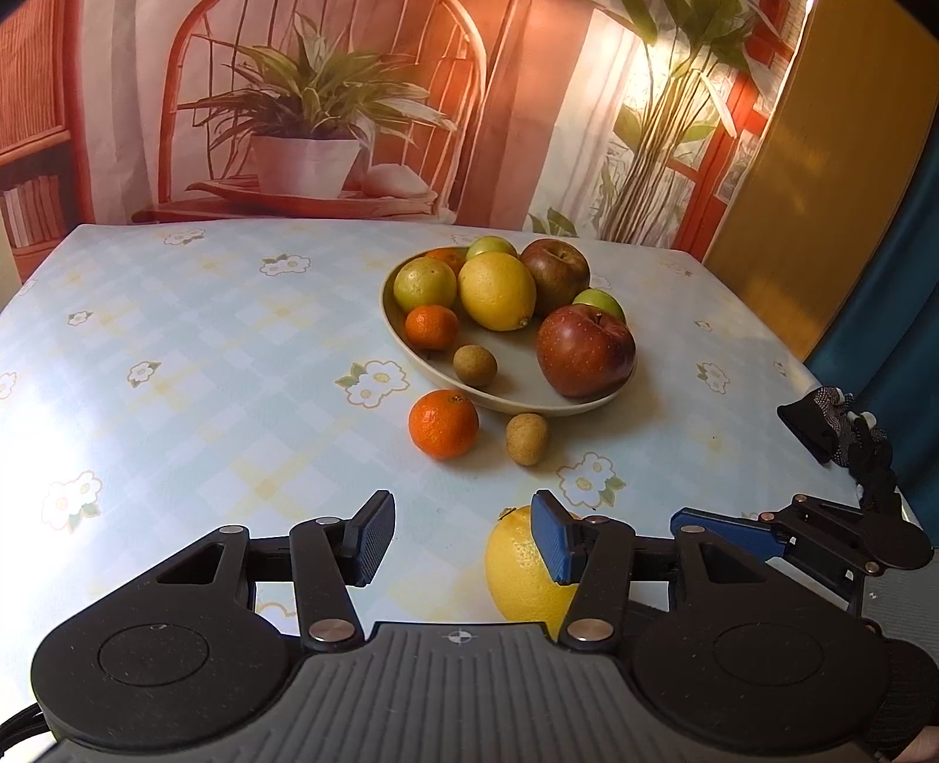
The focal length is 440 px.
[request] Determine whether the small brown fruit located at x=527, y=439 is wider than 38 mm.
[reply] no
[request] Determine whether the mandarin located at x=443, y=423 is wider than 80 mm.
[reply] no
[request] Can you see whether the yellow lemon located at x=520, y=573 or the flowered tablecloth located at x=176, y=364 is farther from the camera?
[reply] flowered tablecloth
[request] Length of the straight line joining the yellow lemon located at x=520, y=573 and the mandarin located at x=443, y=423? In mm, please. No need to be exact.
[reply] 99
